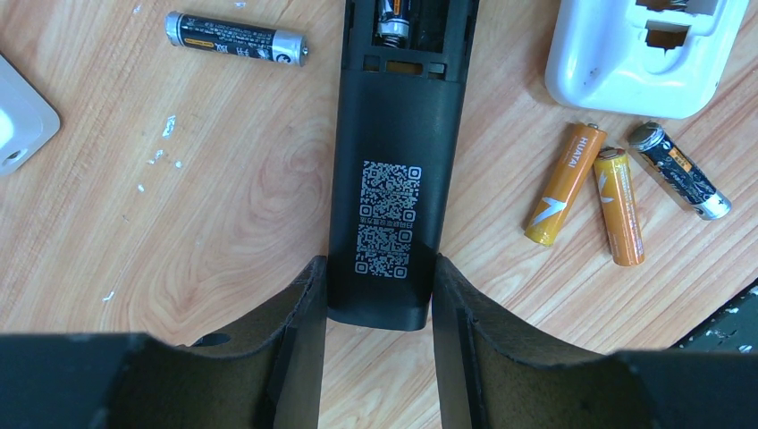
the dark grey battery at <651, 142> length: 0.044 m
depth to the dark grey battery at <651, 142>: 0.125 m
